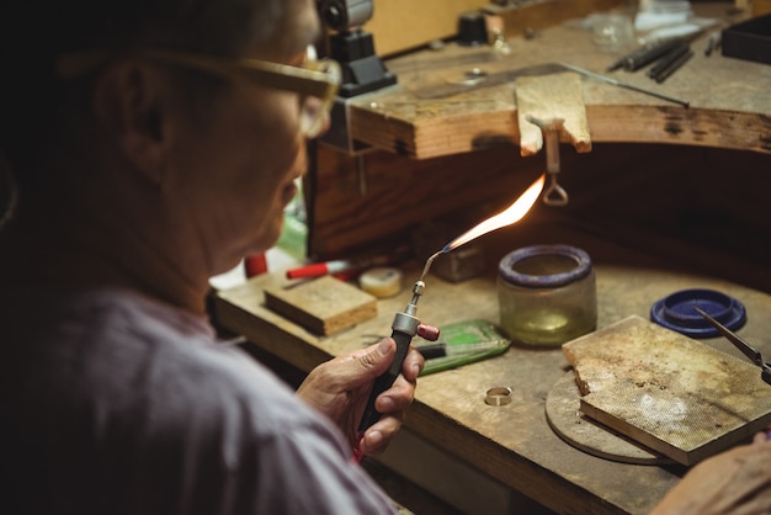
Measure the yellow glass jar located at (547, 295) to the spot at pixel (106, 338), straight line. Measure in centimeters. 59.7 cm
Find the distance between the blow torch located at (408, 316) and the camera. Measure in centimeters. 136.6 cm
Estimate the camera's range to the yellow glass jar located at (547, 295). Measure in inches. 60.6 in
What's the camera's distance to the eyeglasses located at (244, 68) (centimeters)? 104.8 cm
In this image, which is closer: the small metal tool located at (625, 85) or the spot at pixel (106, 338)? the spot at pixel (106, 338)
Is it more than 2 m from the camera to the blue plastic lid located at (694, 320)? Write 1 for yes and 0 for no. 0
